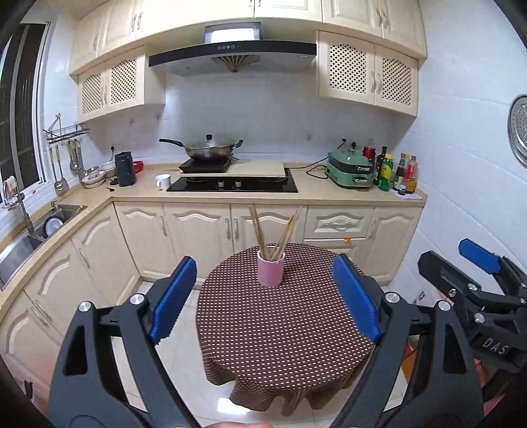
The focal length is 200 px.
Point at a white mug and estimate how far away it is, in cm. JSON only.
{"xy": [161, 180], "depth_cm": 104.9}
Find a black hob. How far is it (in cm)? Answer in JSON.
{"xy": [284, 184], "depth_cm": 115.7}
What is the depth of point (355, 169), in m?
1.06
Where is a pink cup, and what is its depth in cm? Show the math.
Location: (269, 271)
Endpoints: (257, 268), (283, 269)
Size in the image = √((283 − 257)² + (269 − 268)²) = 26 px
True size ≈ 7.8 cm
Distance from the camera = focal length × true size / size in the image = 200 × 7.8 / 26 = 60.0 cm
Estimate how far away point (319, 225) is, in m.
1.07
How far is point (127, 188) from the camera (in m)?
1.11
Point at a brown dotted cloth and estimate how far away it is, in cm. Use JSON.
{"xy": [290, 340], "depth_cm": 42.0}
